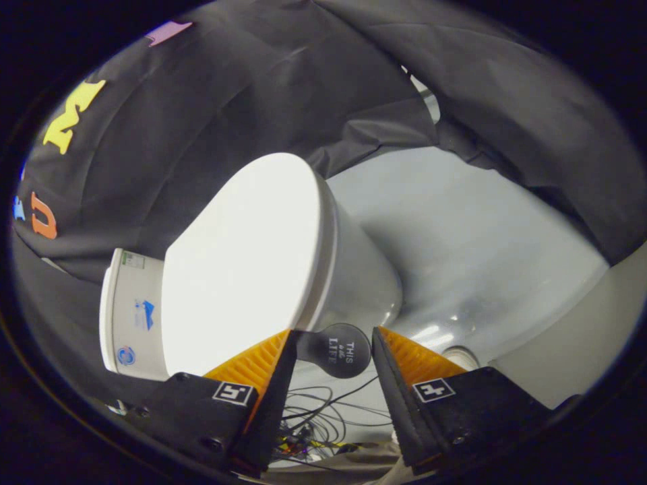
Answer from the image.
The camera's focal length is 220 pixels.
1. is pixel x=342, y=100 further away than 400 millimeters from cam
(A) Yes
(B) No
(A) Yes
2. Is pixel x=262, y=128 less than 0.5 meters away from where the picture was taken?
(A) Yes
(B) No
(B) No
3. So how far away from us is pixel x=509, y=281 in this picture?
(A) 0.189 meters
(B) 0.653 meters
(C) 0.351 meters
(C) 0.351 meters
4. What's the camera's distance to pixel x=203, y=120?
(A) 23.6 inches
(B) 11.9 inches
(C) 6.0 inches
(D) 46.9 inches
(A) 23.6 inches
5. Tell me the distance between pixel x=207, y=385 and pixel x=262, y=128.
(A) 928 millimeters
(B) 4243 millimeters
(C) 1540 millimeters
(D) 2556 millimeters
(A) 928 millimeters
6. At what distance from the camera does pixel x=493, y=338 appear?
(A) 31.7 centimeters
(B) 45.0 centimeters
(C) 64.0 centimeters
(A) 31.7 centimeters
